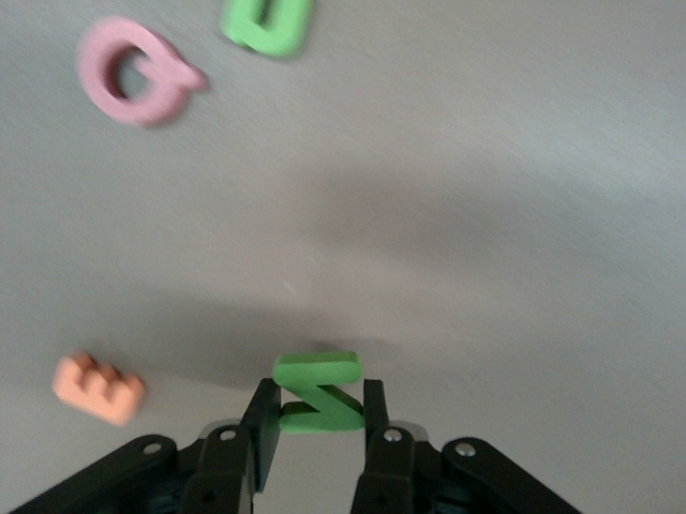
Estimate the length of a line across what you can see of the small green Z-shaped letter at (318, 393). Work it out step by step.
Physical size ~ 3.0 cm
Endpoints: (316, 354), (320, 432)
Size in pixels = sqrt((320 - 316)**2 + (432 - 354)**2) = 78 px
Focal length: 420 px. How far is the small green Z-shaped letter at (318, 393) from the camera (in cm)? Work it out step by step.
Depth = focal length * physical size / size in pixels = 420 * 3.0 / 78 = 16.2 cm
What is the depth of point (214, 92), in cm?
14.8
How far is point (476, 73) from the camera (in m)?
0.146
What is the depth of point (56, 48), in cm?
14.4
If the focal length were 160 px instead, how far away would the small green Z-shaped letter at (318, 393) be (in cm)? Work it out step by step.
Depth = focal length * physical size / size in pixels = 160 * 3.0 / 78 = 6.2 cm
